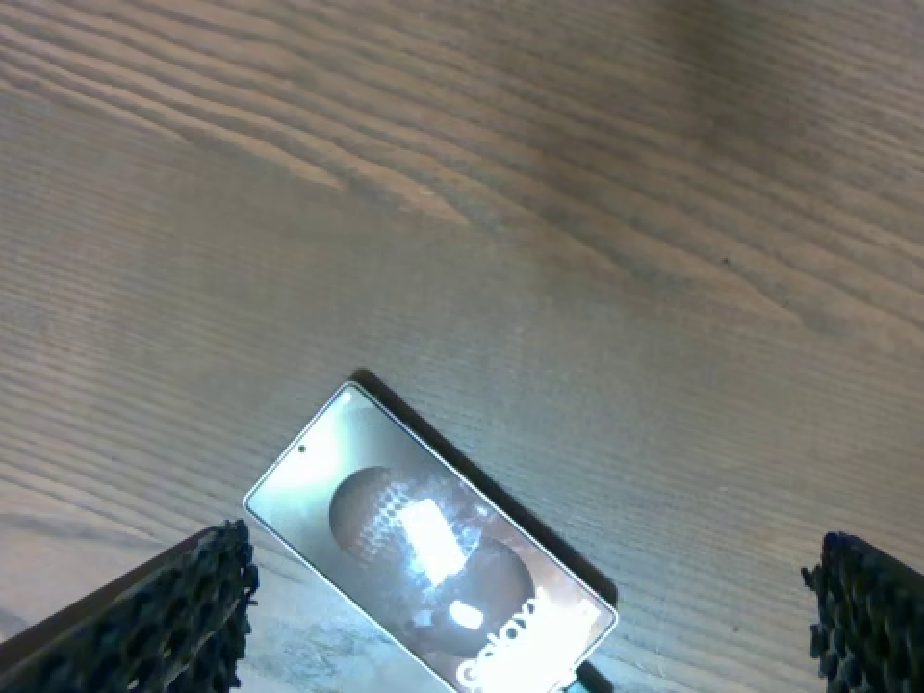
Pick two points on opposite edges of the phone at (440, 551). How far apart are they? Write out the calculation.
Real size: about 7.7 cm
Opposite edges: (377, 624), (486, 499)
Apparent size = sqrt((486 - 377)^2 + (624 - 499)^2) = 166 px
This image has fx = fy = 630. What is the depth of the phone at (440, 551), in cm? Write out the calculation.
Distance from the camera = focal length * real size / apparent size = 630 * 7.7 / 166 = 29.2 cm
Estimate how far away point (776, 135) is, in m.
0.289
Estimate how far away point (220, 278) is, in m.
0.284
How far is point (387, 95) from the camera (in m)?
0.285
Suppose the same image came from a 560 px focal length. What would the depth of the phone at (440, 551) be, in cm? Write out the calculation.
Distance from the camera = focal length * real size / apparent size = 560 * 7.7 / 166 = 26.0 cm
